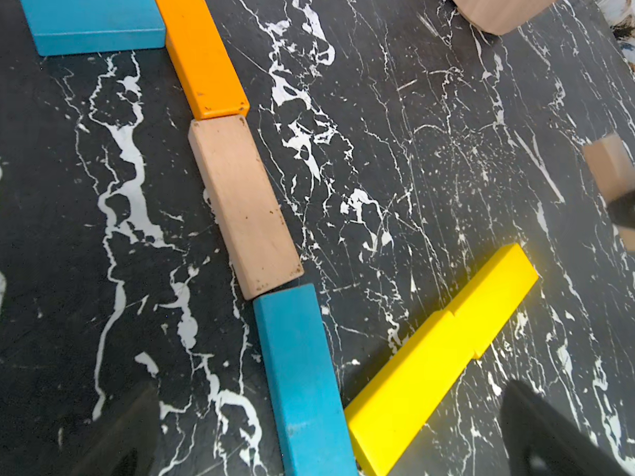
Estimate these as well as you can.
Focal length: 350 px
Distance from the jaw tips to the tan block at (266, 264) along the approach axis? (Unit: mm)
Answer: Approximately 80 millimetres.
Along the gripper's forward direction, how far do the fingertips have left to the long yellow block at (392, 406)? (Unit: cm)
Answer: 5.2 centimetres along the approach axis.
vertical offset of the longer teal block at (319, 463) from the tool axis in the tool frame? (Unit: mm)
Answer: Move 78 millimetres down.
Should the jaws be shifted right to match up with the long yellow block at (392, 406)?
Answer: yep
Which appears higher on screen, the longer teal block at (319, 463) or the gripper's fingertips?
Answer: In the photo, the gripper's fingertips appear higher than the longer teal block at (319, 463).
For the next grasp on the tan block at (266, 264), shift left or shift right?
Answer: My answer: left.
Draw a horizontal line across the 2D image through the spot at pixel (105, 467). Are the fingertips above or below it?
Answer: In the 2D image, the fingertips are above the spot at pixel (105, 467).
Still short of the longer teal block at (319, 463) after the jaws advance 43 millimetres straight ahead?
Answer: nope
